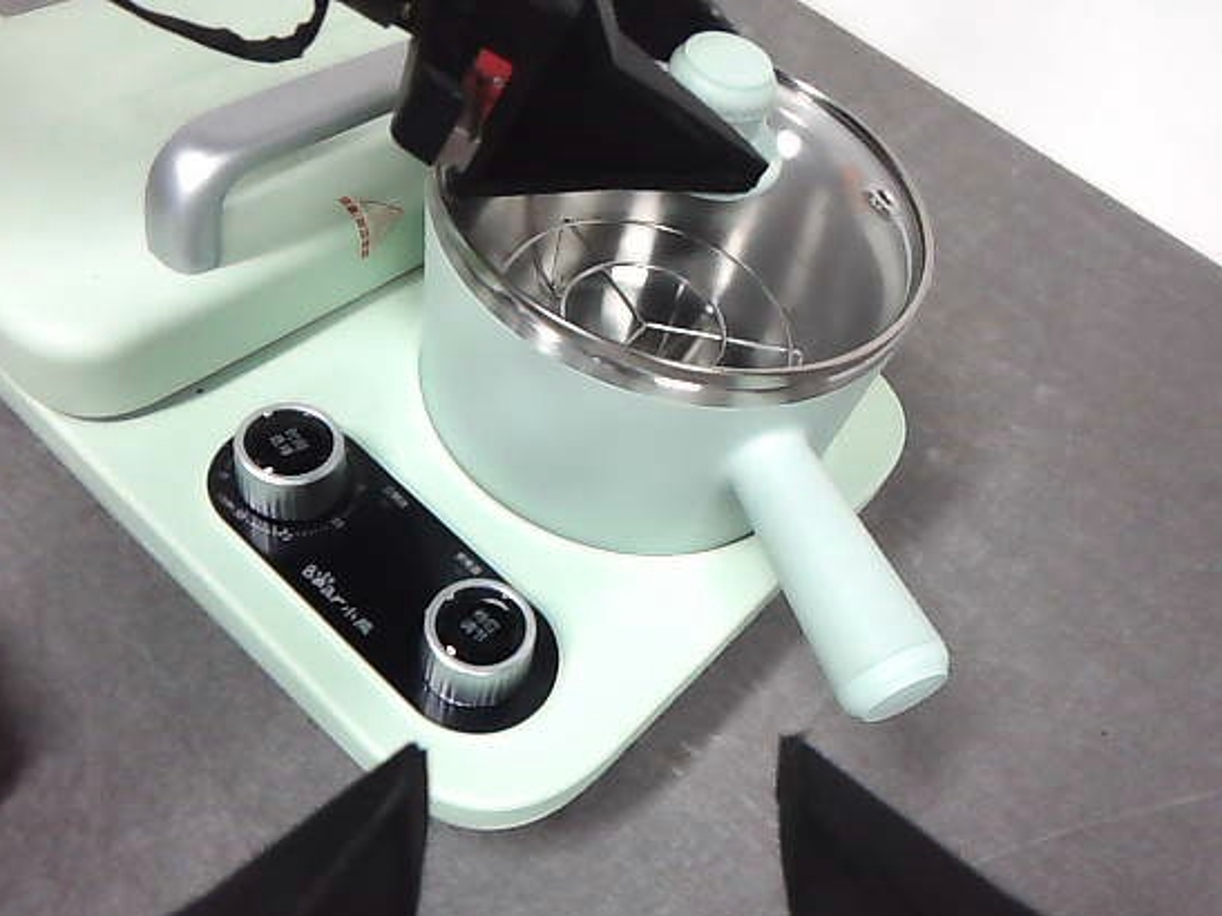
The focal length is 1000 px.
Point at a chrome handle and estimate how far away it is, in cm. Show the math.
Position in the image: (222, 144)
Edge pixels: (147, 242), (350, 60)
Size in the image = √((350 - 147)² + (242 - 60)²) = 273 px
True size ≈ 8.8 cm
Depth = focal length · true size / size in the image = 1000 · 8.8 / 273 = 32.2 cm
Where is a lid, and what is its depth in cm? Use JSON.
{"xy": [778, 291], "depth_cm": 35.3}
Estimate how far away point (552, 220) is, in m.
0.362
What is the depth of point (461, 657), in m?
0.289
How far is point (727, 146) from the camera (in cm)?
27.6
